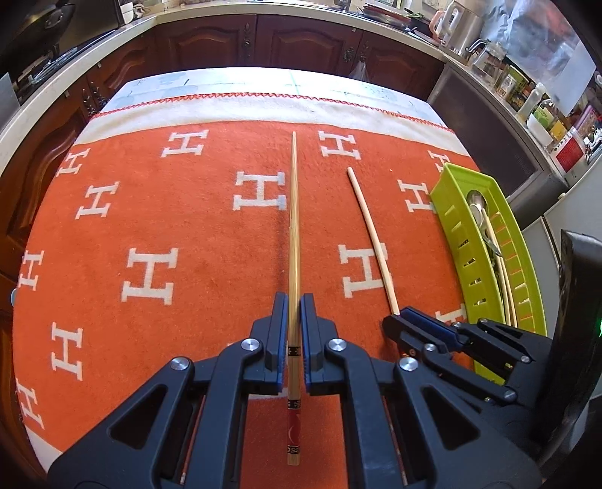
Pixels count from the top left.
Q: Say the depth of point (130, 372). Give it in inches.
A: Roughly 4.5 in.
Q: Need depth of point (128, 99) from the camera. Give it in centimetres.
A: I'd estimate 26.3 cm.
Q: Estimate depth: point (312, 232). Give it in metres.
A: Close to 0.190 m.
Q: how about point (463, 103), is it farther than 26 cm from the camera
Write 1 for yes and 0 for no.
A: 1
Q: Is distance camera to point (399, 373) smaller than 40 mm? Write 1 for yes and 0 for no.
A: 0
